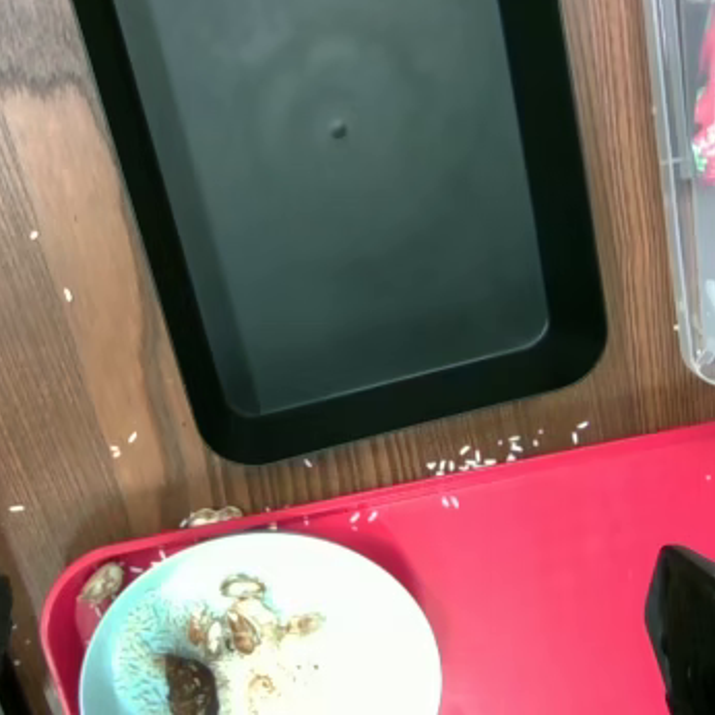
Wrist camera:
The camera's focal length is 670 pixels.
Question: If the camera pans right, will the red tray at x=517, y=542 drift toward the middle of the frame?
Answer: yes

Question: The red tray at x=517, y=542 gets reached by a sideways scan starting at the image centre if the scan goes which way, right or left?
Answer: right

